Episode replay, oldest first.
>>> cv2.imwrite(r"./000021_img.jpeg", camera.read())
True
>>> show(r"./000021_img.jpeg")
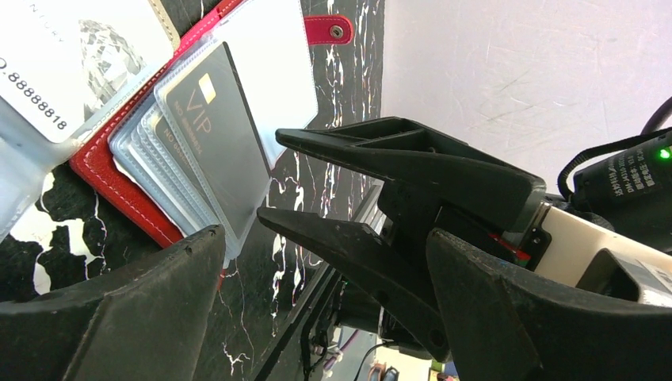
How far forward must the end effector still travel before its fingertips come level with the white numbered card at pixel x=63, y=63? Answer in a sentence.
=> The approach-axis offset between the TCP and the white numbered card at pixel x=63, y=63 is 0.3 inches.
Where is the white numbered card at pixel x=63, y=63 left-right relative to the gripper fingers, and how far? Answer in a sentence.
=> To be in line with the white numbered card at pixel x=63, y=63, the fingertips should slide 2.9 inches to the left.
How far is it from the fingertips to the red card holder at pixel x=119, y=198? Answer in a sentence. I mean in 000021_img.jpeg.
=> The straight-line distance between the gripper tips and the red card holder at pixel x=119, y=198 is 3.2 inches.
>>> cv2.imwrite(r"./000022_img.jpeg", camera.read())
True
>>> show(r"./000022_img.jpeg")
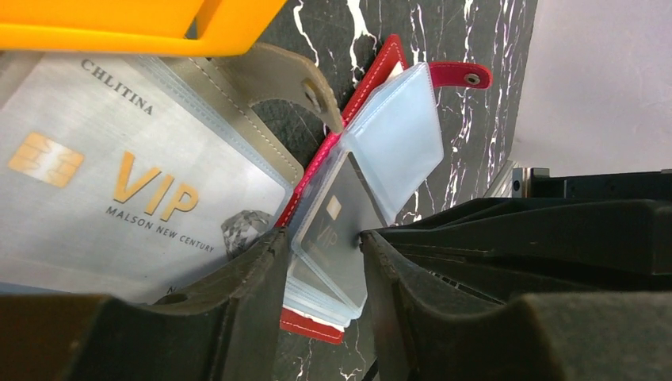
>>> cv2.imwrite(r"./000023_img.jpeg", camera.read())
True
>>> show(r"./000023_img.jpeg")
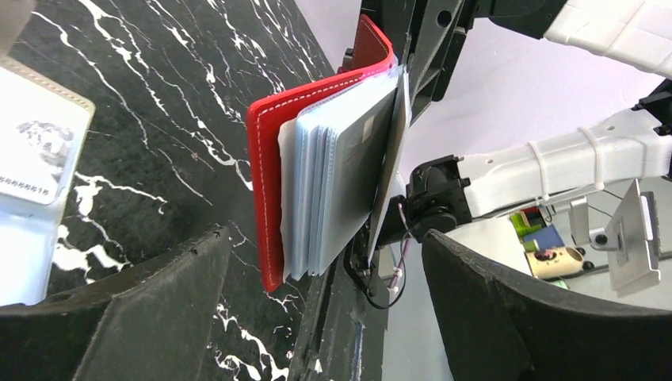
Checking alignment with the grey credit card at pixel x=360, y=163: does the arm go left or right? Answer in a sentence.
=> From the hand's current position, the grey credit card at pixel x=360, y=163 is to the right.
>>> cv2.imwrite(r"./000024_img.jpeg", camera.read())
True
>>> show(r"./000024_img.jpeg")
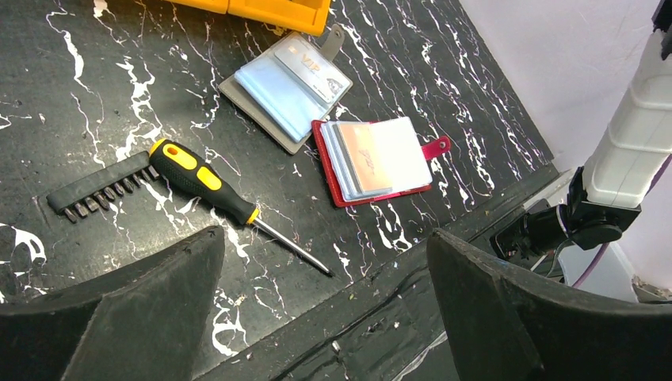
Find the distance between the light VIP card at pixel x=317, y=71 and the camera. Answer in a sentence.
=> The distance between the lens and the light VIP card at pixel x=317, y=71 is 16.6 inches.
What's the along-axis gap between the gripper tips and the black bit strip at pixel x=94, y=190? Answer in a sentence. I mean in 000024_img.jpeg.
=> For the fingertips to be even with the black bit strip at pixel x=94, y=190, the arm must advance 3.3 inches.
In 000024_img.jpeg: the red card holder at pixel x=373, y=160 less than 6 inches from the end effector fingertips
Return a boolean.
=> false
